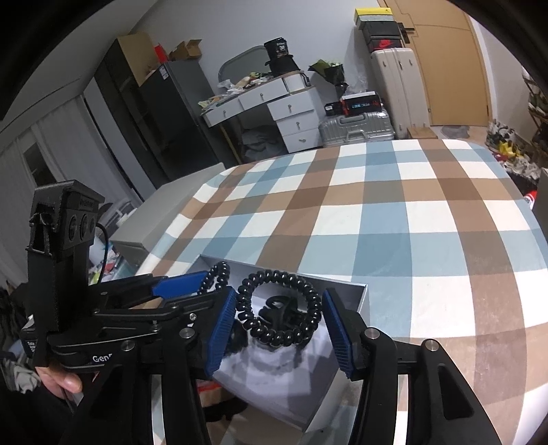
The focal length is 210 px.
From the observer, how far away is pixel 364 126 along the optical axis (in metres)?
1.081

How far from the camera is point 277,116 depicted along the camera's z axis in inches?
56.81

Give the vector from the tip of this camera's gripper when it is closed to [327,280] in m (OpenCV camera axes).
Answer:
(0.031, -0.007, 0.011)

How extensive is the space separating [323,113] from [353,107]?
0.476 meters

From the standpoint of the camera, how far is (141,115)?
1741 millimetres

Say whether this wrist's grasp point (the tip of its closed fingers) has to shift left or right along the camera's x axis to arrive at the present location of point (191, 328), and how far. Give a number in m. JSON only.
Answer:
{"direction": "left", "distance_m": 0.037}

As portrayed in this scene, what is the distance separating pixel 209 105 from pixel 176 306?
2018 millimetres

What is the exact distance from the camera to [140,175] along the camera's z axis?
2.402 m

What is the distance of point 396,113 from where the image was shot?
108.7 centimetres

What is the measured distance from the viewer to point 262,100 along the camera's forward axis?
135.4 centimetres

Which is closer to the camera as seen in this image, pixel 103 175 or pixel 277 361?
pixel 277 361

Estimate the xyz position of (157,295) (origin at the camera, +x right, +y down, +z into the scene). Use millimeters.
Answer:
(-110, 52, 161)

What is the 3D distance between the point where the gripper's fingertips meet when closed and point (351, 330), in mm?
58

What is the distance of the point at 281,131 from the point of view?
1540 millimetres

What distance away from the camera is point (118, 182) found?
254.4cm

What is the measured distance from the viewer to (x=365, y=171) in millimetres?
348

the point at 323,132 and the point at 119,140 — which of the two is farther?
the point at 119,140

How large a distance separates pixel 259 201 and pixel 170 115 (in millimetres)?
1945

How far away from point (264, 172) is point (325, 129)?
916 mm

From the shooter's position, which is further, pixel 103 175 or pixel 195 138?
pixel 103 175

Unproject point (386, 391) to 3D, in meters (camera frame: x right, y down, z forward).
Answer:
(0.033, 0.047, 0.045)

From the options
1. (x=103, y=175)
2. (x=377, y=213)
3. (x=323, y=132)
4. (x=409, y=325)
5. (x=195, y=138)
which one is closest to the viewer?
(x=409, y=325)

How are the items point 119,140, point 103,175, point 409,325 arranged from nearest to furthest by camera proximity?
point 409,325
point 119,140
point 103,175

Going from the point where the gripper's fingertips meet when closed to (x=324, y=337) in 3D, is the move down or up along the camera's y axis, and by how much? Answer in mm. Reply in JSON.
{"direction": "down", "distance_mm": 51}

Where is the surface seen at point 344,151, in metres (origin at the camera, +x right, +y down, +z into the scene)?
(0.150, -0.198, 0.445)

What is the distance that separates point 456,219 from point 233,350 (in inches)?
11.62

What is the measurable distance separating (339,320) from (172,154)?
8.128ft
